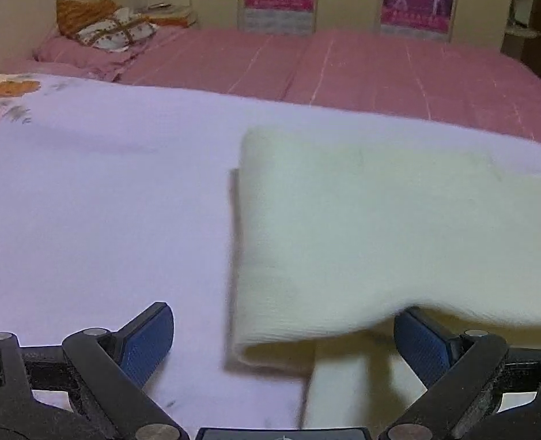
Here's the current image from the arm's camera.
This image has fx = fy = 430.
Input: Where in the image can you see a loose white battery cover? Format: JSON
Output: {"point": null}
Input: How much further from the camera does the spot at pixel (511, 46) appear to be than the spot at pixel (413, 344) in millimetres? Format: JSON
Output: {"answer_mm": 2257}
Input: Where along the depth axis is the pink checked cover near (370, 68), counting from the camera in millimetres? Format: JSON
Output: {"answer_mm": 1251}
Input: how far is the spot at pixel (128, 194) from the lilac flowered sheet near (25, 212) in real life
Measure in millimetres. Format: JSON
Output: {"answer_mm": 62}
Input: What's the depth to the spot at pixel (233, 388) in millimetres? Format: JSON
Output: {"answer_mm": 150}
